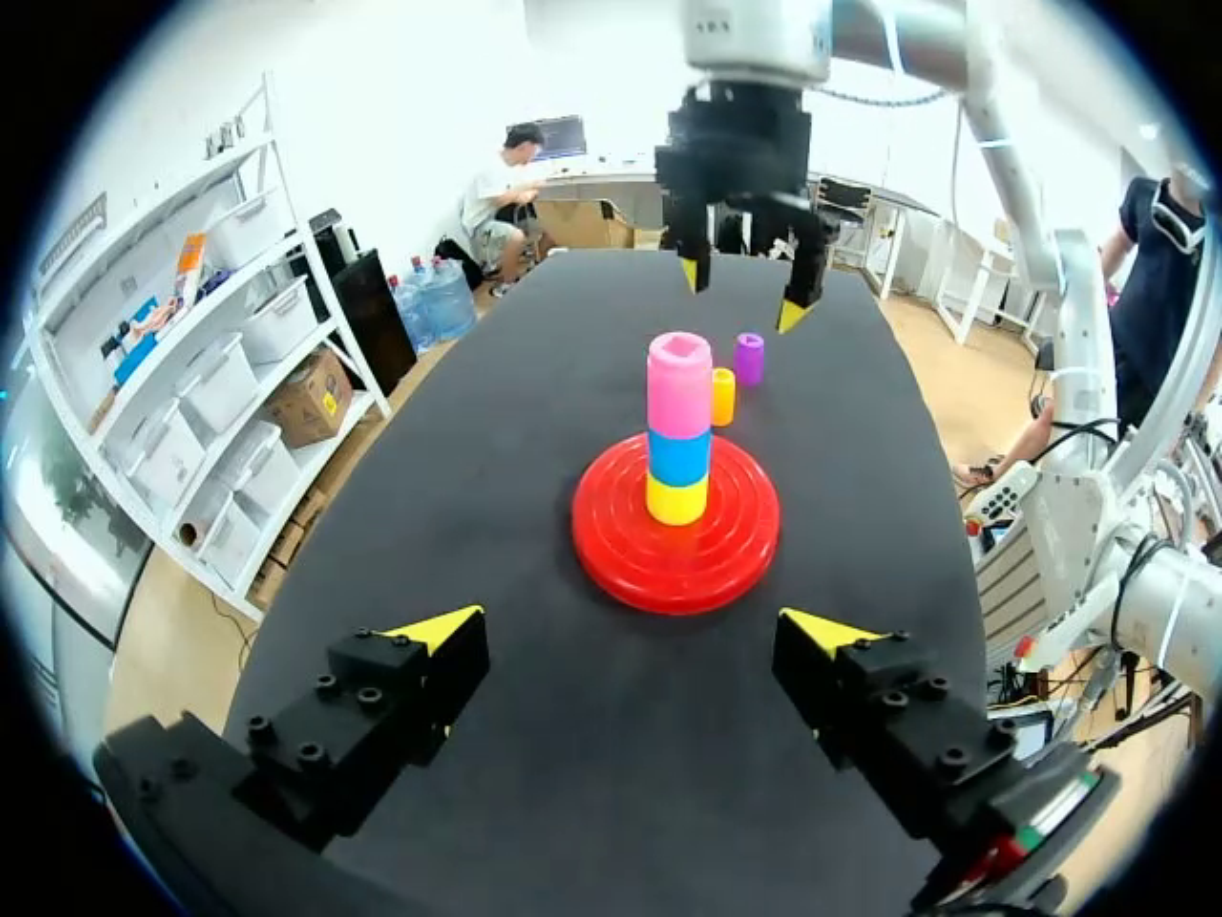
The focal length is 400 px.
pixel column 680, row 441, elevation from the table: 4.2 in
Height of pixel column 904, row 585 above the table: 0.0 in
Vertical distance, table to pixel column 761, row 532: 0.9 in
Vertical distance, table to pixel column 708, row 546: 0.9 in
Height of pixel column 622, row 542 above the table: 0.9 in
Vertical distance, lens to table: 11.1 in
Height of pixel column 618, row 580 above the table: 0.8 in
